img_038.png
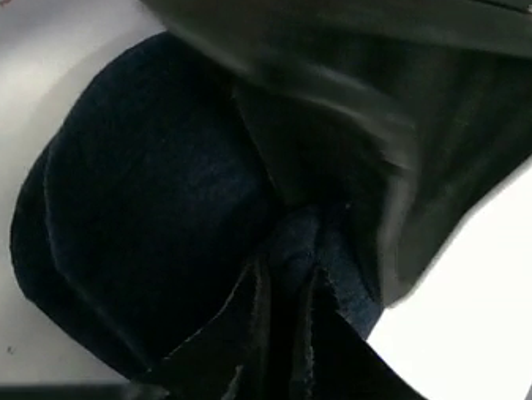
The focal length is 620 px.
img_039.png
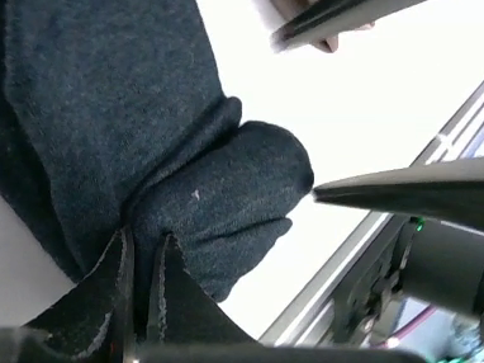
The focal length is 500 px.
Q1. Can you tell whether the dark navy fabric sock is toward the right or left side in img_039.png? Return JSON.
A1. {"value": "left"}

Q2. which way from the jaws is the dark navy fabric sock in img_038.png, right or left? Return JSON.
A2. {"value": "left"}

